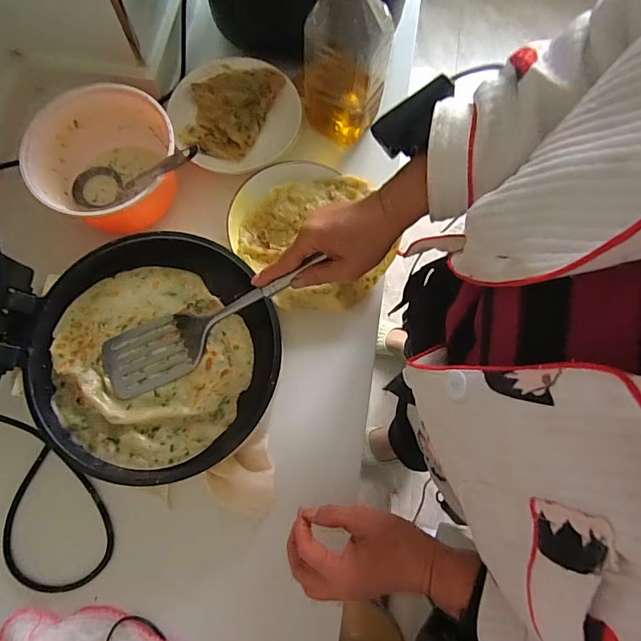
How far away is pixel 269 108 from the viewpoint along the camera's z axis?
609 mm

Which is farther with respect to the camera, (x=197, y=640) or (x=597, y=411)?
(x=197, y=640)

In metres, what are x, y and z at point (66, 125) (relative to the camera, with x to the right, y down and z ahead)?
(-0.313, -0.238, 0.536)

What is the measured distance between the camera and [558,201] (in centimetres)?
22.6

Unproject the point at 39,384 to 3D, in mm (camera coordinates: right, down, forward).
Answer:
(-307, 71, 462)

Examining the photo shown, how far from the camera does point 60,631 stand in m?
0.426

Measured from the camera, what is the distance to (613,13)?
294mm

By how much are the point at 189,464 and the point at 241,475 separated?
0.209 feet

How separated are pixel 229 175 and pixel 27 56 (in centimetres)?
31.4

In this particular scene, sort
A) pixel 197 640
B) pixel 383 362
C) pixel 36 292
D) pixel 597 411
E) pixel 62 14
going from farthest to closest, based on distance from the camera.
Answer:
pixel 383 362
pixel 62 14
pixel 36 292
pixel 197 640
pixel 597 411

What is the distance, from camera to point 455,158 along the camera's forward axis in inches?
13.86

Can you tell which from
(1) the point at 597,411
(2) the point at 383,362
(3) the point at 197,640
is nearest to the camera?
(1) the point at 597,411

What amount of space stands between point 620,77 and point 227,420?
41.1cm

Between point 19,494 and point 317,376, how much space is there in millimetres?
367

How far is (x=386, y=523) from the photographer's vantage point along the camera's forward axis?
36.6cm

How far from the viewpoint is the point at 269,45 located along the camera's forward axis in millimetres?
596

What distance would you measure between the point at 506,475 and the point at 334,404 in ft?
1.143

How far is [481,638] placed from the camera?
12.23 inches

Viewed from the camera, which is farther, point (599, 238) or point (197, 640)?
point (197, 640)

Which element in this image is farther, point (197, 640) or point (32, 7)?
point (32, 7)

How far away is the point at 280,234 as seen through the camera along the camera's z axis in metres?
0.558

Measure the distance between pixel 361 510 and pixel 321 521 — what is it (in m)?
0.041

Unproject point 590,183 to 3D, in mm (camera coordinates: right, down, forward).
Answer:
(126, -63, 213)
